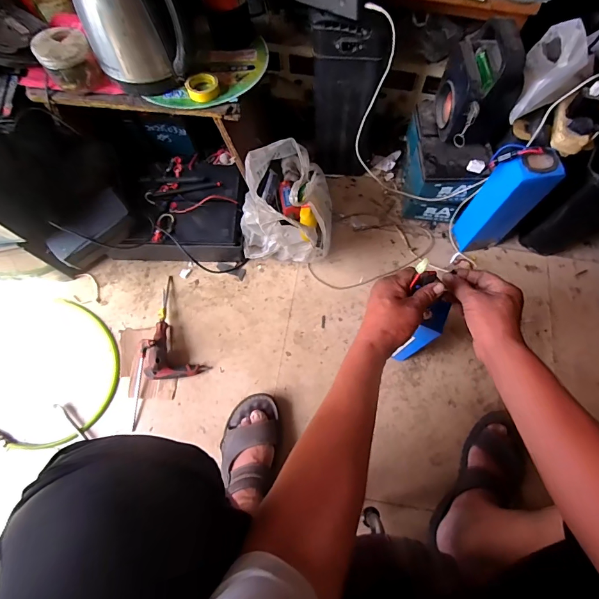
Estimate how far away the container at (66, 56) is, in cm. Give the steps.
Edge pixels: (49, 27), (85, 93)
Physical span ~ 13.1 cm
Span in pixels = sqrt((85 - 49)**2 + (93 - 27)**2) = 75 px
Focal length ~ 360 px
Distance from the camera = focal length * physical span / span in pixels = 360 * 13.1 / 75 = 62.9 cm
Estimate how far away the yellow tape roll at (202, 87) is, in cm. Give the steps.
Edge pixels: (184, 87), (219, 87)
Physical span ~ 6.3 cm
Span in pixels = 219 - 184 = 35 px
Distance from the camera = focal length * physical span / span in pixels = 360 * 6.3 / 35 = 64.8 cm
